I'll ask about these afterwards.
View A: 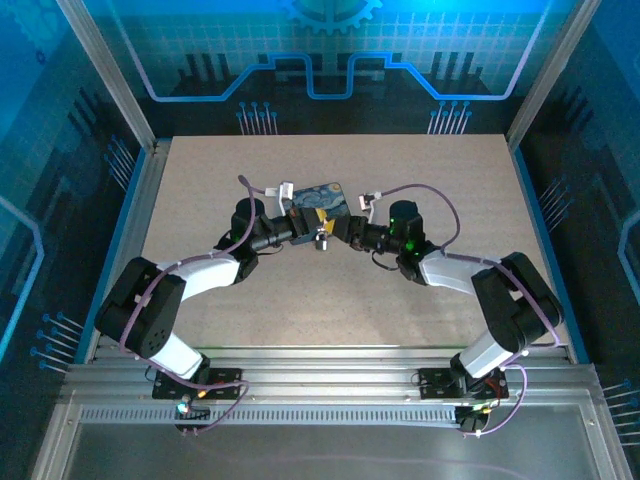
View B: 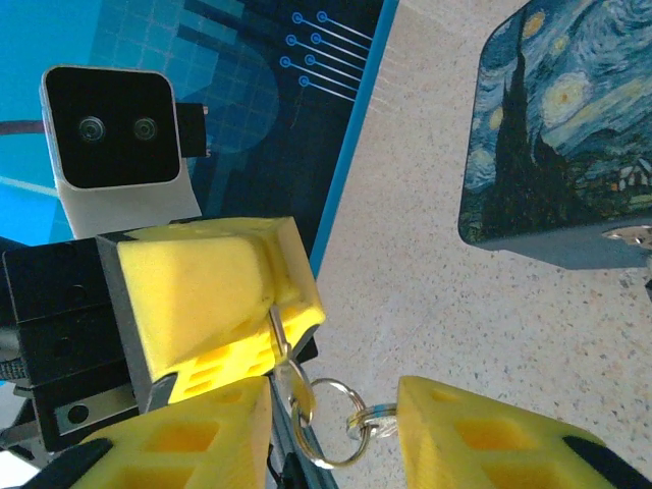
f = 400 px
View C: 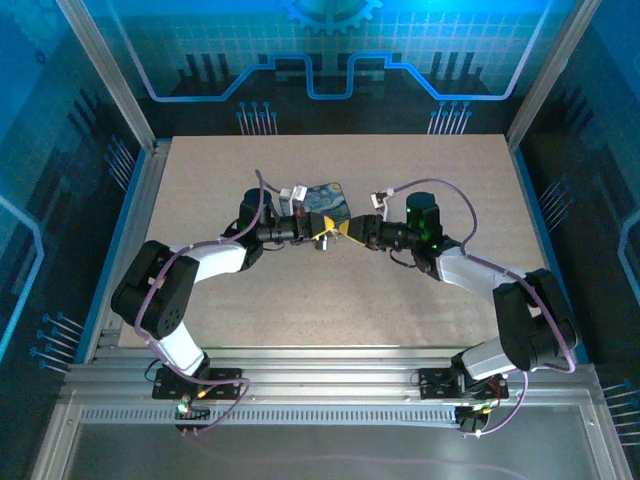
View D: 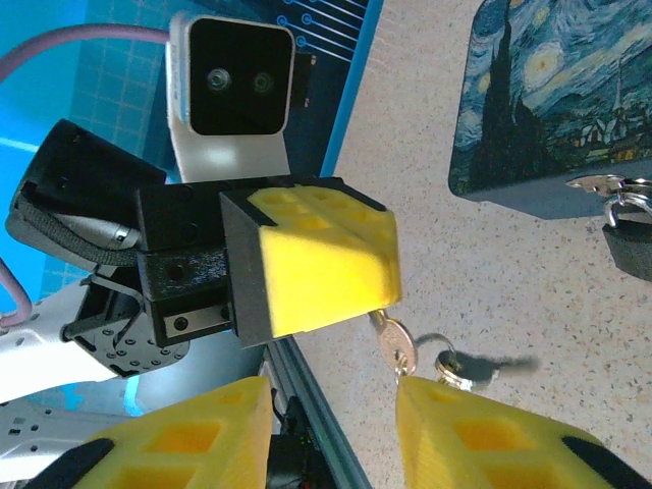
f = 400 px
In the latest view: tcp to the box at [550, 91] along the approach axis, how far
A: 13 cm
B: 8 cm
A
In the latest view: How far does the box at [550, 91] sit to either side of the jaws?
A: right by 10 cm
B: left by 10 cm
A
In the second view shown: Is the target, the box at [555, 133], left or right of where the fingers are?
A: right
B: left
A
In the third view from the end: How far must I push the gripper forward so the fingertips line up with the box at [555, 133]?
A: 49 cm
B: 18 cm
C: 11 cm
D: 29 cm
C
